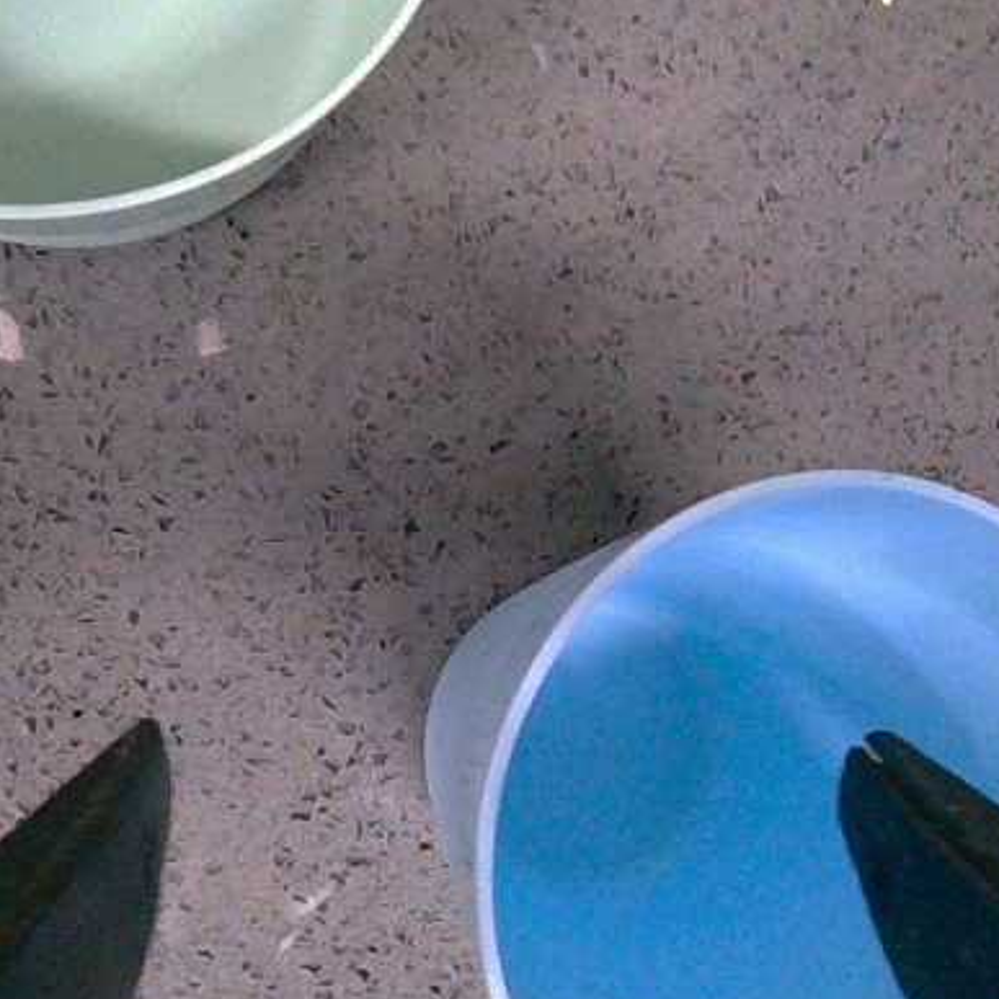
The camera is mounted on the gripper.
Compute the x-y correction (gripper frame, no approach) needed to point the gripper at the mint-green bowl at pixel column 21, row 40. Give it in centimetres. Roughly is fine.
left by 7 cm, then up by 6 cm
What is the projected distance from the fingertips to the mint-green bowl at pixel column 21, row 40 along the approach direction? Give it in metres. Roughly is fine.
approx. 0.11 m
